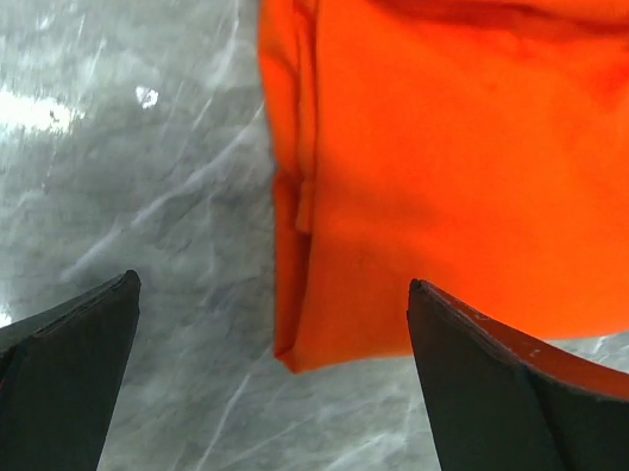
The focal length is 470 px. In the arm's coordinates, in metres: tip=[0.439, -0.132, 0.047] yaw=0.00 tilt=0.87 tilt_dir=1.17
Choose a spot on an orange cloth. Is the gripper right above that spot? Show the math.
Orange cloth: pixel (471, 98)
Going straight down, the gripper lands at: (242, 271)
Gap right in the picture ~ 0.077 m
Gap up in the picture ~ 0.065 m
Picture right, in the arm's axes = (cos(yaw), sin(yaw)) = (cos(0.00), sin(0.00)) = (1.000, 0.000)
Picture up, in the arm's axes = (-sin(yaw), cos(yaw)) = (0.000, 1.000)
Move = gap right * picture right + gap up * picture up = 0.077 * (1.000, 0.000) + 0.065 * (0.000, 1.000) = (0.077, 0.065) m
New position = tip + move = (0.439, -0.132) + (0.077, 0.065) = (0.516, -0.067) m
Length of the move = sqrt(0.077**2 + 0.065**2) = 0.101 m
Lined up (within 0.02 m)? 0.101 >= 0.02, so no
